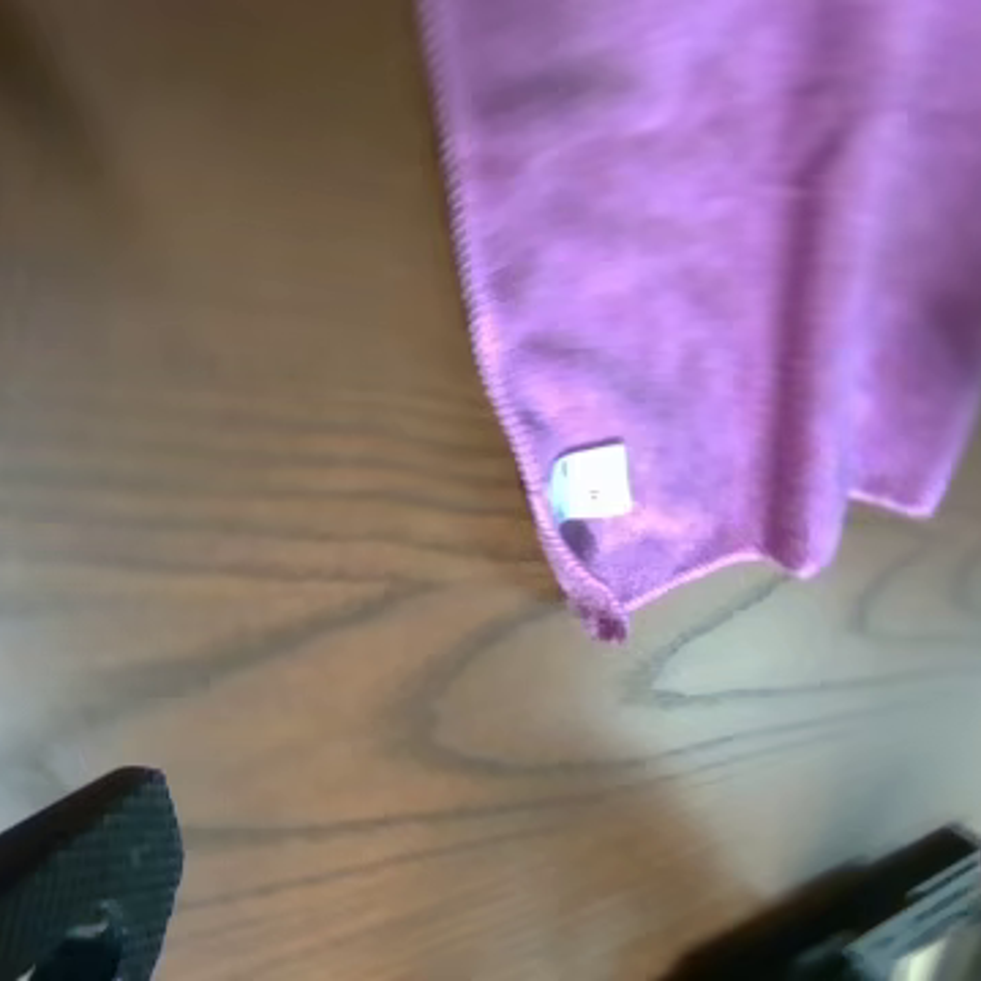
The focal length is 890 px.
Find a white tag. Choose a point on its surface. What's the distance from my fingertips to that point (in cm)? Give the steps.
Where the fingertips would meet: at (556, 806), depth ≈ 9.5 cm
White tag: at (592, 472), depth ≈ 25.8 cm
Forward = object depth - fingertip depth = 25.8 - 9.5 = 16.3 cm
Right of the fingertips ≈ 0.9 cm
Down from the fingertips ≈ -4.0 cm
Total distance = √(forward² + right² + down²) = √(16.3² + 0.9² + (-4.0)²) = 16.8 cm
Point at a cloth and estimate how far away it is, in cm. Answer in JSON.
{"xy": [750, 167], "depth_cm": 26.0}
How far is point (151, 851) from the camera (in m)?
0.092
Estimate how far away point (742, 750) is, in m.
0.378
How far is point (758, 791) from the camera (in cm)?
39.8
